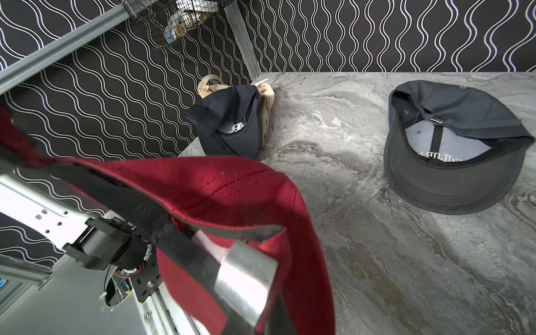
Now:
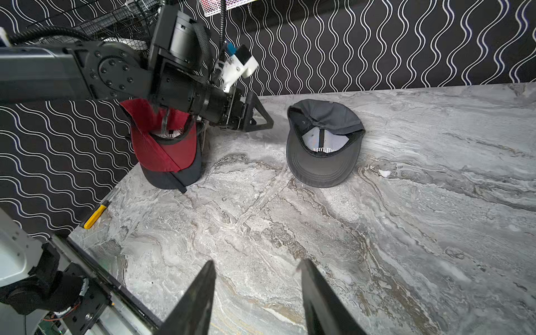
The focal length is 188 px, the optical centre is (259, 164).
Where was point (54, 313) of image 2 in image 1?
[123, 270]
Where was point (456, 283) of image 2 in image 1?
out of view
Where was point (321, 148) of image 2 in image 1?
[434, 153]
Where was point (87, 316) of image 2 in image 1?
[149, 283]
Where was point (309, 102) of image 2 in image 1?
[421, 85]
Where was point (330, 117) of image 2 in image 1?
[455, 110]
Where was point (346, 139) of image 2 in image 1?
[483, 146]
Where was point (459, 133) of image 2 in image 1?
out of view
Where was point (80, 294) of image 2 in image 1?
[144, 258]
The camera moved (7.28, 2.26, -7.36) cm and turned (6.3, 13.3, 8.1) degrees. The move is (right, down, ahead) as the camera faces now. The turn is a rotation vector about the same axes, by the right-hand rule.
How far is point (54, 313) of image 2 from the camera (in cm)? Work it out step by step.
Match in image 1: (123, 270)
Lens distortion: small, but non-square pixels can throw off triangulation
Depth: about 37.9 cm
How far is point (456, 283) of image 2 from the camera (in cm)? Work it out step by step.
Match in image 1: out of view, so can't triangulate
Depth: about 26.4 cm
